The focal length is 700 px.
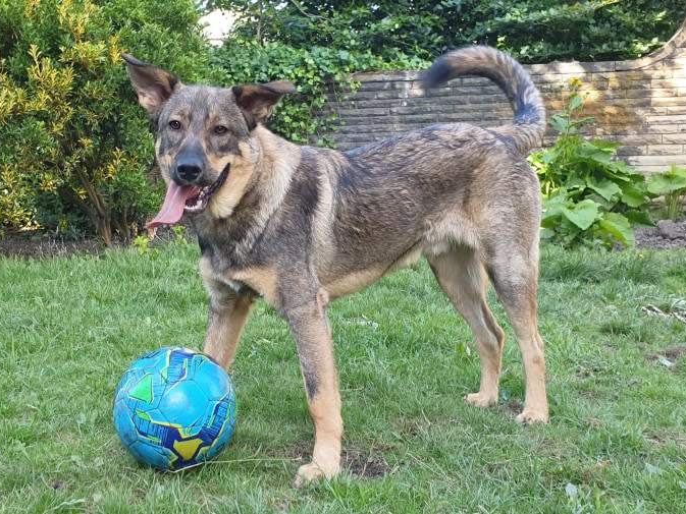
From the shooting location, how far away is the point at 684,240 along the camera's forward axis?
9.22 metres

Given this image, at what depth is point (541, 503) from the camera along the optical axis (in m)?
3.05

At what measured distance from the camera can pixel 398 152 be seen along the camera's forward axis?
4.36m

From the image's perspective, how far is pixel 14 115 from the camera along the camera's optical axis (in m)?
7.04

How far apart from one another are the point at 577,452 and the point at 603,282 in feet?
12.5

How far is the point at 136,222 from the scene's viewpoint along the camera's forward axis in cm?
892

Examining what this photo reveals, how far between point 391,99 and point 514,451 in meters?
8.20

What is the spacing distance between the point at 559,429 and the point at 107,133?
6.10 metres

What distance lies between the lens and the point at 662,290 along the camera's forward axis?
682cm

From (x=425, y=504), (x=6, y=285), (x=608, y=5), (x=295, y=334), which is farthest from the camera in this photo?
(x=608, y=5)

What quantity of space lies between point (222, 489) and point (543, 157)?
7546 mm

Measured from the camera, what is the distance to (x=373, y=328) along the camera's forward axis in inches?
217

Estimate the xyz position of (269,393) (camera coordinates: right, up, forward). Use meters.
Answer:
(-0.46, -0.86, 4.36)

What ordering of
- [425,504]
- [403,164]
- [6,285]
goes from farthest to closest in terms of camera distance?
[6,285] → [403,164] → [425,504]

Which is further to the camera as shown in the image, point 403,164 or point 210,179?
point 403,164

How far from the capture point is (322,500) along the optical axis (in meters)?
3.13

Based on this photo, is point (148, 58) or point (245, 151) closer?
point (245, 151)

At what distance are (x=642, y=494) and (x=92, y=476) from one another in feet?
8.34

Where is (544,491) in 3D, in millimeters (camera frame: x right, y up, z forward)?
(920, -1069, 3163)

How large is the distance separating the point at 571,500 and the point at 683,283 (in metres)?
4.89

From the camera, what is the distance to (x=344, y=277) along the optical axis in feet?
13.5

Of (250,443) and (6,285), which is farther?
(6,285)

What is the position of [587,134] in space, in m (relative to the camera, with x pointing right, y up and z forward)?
(3.80, 1.90, 10.77)
